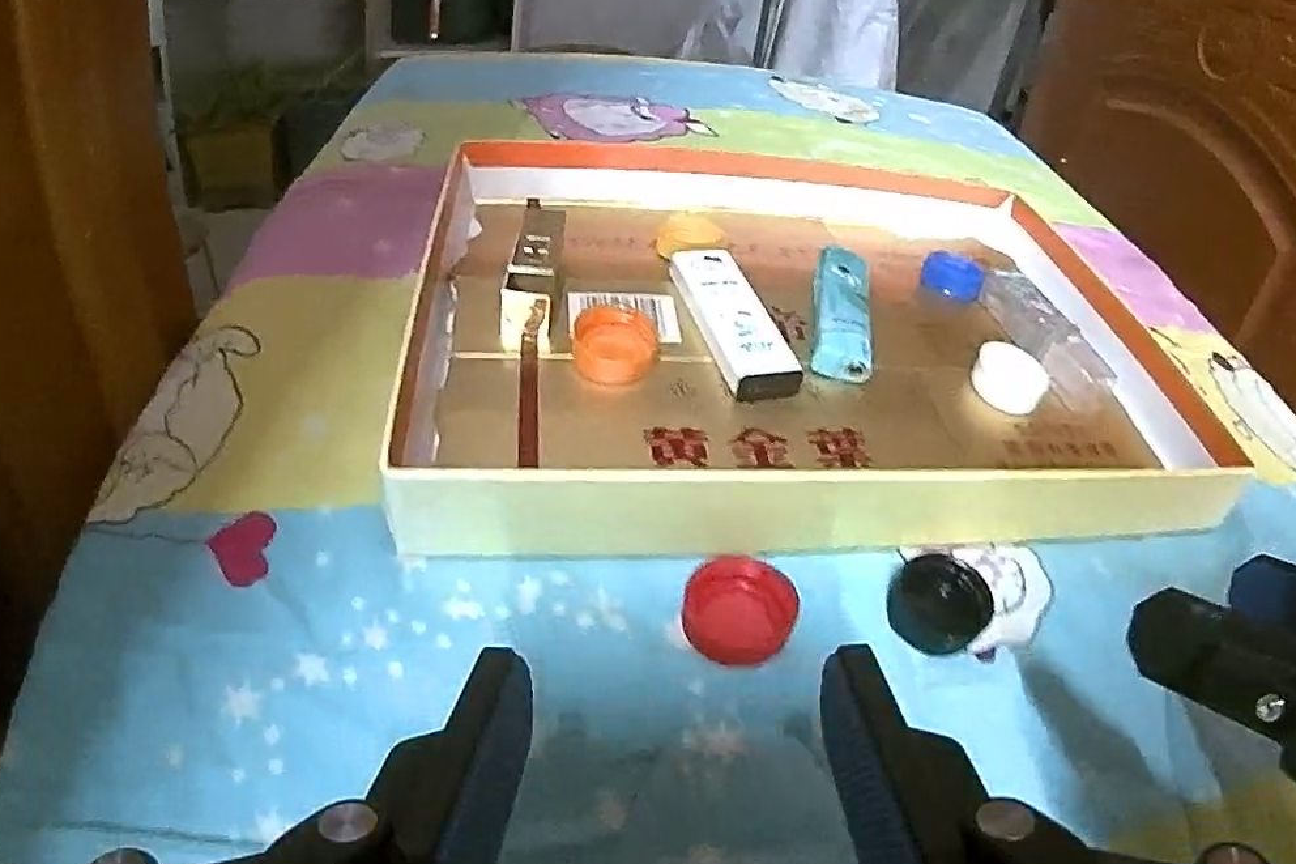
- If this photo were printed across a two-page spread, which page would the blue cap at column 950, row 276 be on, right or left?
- Right.
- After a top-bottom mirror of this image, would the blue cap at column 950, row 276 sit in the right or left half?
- Right.
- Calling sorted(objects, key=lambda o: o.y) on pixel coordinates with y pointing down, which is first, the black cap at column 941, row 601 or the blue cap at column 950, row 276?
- The blue cap.
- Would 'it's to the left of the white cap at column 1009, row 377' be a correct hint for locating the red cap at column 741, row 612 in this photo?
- Yes.
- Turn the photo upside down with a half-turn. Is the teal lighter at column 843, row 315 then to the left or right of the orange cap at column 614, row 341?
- Left.
